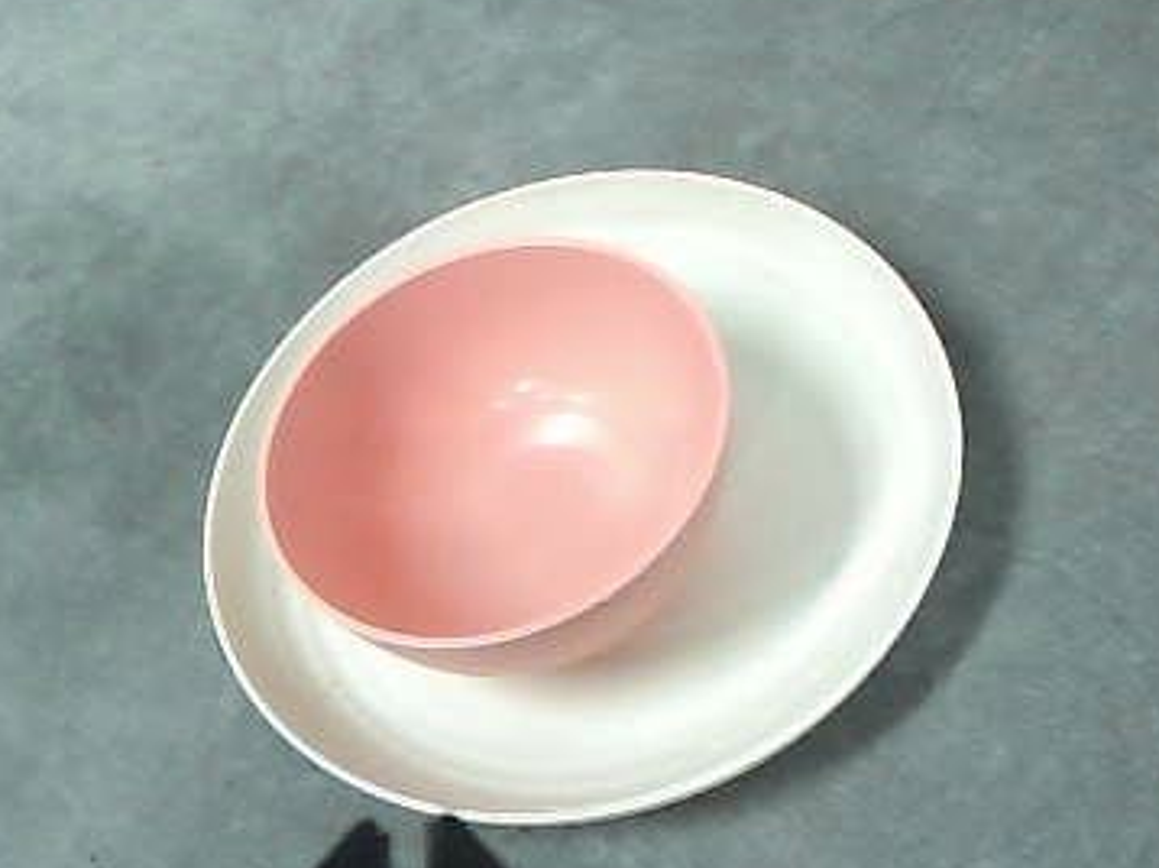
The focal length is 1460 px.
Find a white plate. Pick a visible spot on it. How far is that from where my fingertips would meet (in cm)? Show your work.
Where the fingertips would meet: pixel (413, 867), depth ≈ 12.3 cm
White plate: pixel (833, 506), depth ≈ 37.0 cm
Ahead = object depth − fingertip depth = 37.0 − 12.3 = 24.7 cm
Right of the fingertips ≈ 10.9 cm
Down from the fingertips ≈ -3.2 cm
Total distance = √(ahead² + right² + down²) = √(24.7² + 10.9² + (-3.2)²) = 27.2 cm
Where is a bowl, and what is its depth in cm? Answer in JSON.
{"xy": [493, 448], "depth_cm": 40.8}
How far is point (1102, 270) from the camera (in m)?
0.39
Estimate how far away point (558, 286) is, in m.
0.39
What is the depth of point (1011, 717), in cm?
33.4
